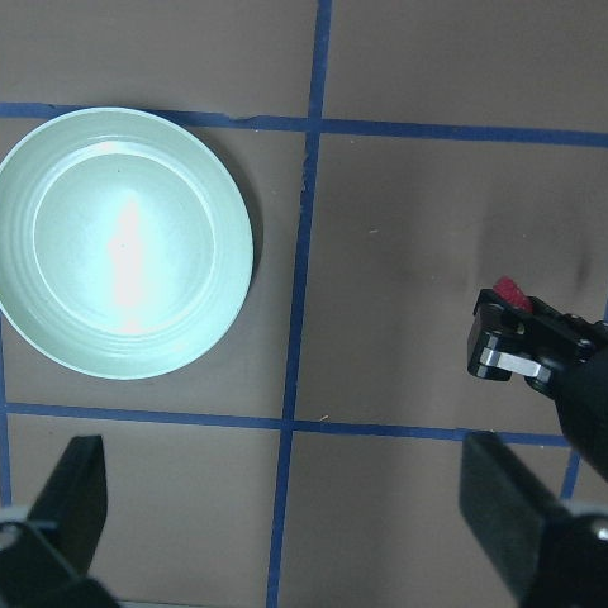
<question>Where along the depth axis is the plate located at [115, 234], counting from the camera?</question>
<answer>Around 44.6 cm.</answer>
<question>Which way, and how far, should the hand shift sideways to be centered on the plate located at [115, 234]?</question>
<answer>Estimate: 11.1 cm left.</answer>
<question>Say whether I should move up or down, in my camera's view, to point at the plate located at [115, 234].</question>
<answer>Looks like up.</answer>
